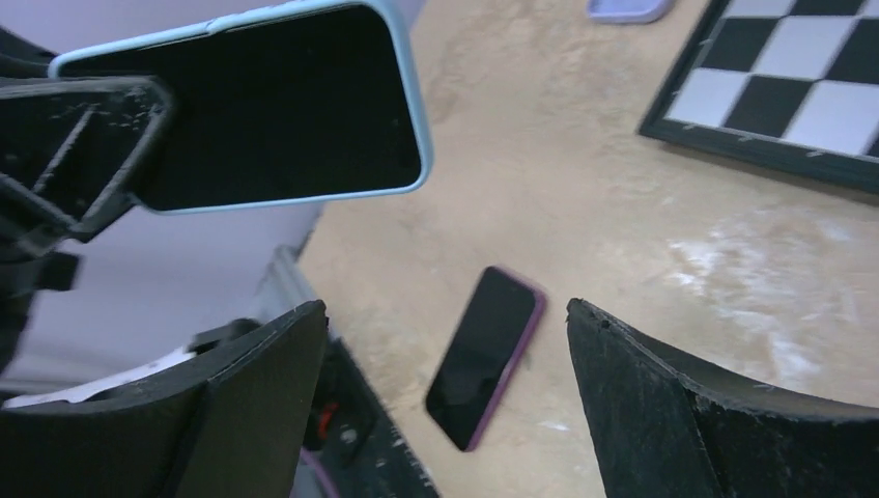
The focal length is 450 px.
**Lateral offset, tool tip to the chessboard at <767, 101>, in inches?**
That's 7.3 inches right.

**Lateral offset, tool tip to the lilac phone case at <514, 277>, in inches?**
That's 2.3 inches right.

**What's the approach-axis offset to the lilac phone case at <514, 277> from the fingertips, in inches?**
The lilac phone case at <514, 277>: 6.2 inches.

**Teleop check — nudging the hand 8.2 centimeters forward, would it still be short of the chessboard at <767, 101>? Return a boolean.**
True

